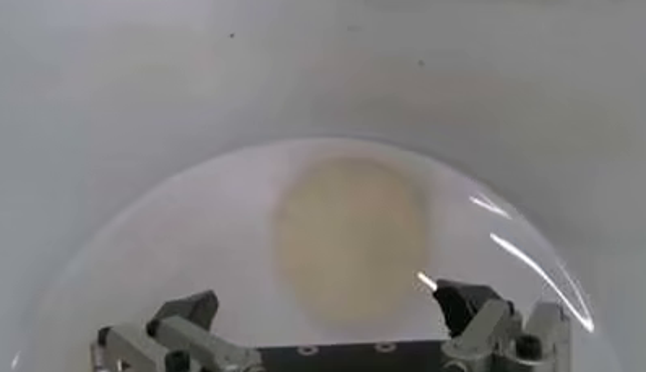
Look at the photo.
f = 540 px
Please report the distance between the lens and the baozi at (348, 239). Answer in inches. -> approx. 11.7 inches
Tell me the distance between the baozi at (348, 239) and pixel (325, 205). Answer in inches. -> approx. 0.9 inches
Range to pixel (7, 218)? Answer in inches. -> approx. 10.8 inches
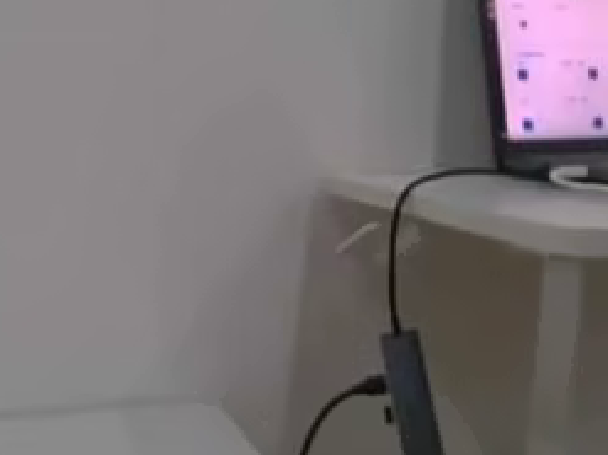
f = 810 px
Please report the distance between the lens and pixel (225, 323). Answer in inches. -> approx. 32.1 inches
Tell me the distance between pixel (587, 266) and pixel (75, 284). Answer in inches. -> approx. 17.2 inches
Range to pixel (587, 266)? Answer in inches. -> approx. 27.8 inches
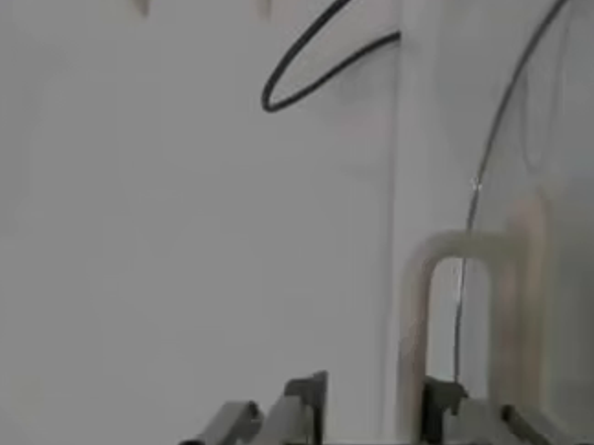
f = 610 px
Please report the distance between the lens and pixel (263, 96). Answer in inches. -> approx. 23.2 inches
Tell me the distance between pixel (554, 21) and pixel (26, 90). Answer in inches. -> approx. 19.8 inches
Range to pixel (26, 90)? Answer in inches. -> approx. 23.6 inches
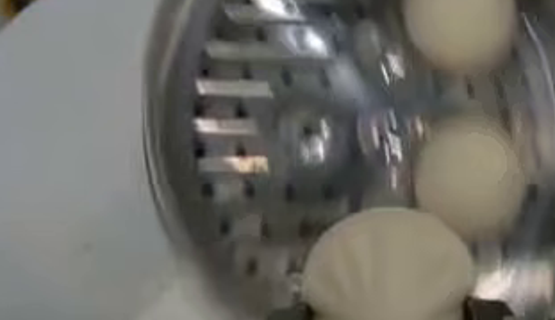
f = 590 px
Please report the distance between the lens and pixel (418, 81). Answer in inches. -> approx. 14.6 inches
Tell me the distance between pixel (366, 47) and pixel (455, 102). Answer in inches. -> approx. 2.7 inches
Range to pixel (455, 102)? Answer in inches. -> approx. 14.6 inches
